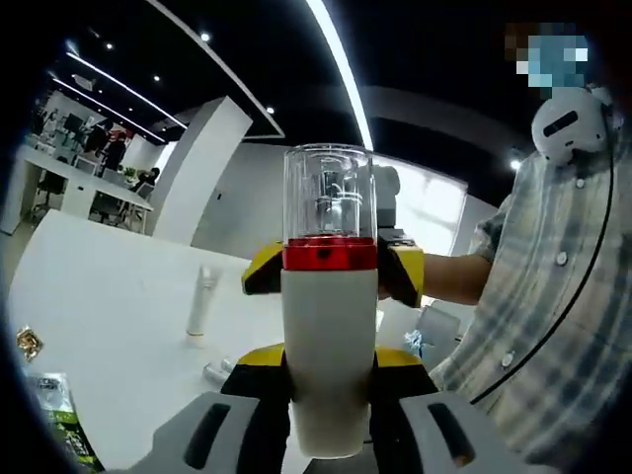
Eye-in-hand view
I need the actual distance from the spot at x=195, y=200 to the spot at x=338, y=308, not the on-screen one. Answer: roughly 3.0 meters
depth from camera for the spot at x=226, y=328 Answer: roughly 0.5 meters
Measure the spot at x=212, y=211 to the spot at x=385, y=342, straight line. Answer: roughly 3.5 meters
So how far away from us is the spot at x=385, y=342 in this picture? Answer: roughly 2.3 meters
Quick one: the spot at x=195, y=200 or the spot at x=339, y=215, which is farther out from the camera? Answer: the spot at x=195, y=200
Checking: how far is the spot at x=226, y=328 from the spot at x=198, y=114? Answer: roughly 3.2 meters
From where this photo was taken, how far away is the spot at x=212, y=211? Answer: roughly 3.3 meters
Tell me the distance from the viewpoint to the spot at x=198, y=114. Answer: roughly 2.2 meters
